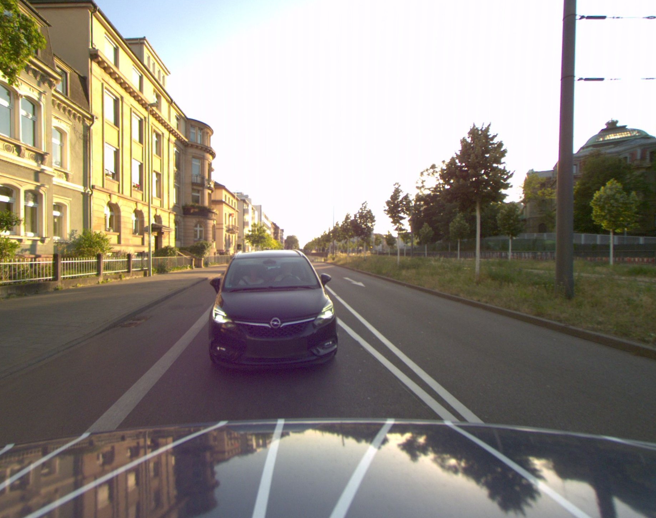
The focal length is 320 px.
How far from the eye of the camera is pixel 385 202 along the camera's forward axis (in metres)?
22.9

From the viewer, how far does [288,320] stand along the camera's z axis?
401 cm

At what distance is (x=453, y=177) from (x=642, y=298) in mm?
6576

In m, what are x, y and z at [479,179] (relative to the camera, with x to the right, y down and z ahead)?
(5.33, -2.90, 12.68)

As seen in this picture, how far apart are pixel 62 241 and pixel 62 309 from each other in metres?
10.4

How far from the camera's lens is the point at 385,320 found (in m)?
8.04

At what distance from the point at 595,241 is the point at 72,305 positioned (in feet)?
200

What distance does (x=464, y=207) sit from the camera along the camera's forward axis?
45.5 ft

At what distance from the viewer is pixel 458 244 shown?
77088 mm

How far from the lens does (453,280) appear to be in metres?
14.3

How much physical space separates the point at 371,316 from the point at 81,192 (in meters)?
18.1

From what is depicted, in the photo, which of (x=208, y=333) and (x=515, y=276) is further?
(x=515, y=276)

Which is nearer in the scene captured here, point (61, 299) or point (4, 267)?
point (4, 267)

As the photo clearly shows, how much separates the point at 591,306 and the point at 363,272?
14.0 m

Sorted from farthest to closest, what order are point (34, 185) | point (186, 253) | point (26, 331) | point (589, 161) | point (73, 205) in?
point (589, 161) → point (186, 253) → point (73, 205) → point (34, 185) → point (26, 331)

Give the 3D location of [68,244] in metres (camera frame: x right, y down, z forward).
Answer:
(-14.05, -0.77, 15.66)

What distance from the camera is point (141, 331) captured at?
22.3 feet

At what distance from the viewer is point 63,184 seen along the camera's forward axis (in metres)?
15.3

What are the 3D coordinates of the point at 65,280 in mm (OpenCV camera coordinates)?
(-10337, 840, 11397)

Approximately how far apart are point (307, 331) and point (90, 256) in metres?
14.2

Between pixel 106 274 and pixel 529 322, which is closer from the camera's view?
pixel 529 322

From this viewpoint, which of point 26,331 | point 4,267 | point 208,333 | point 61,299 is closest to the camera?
point 208,333

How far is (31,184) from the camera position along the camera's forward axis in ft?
38.7
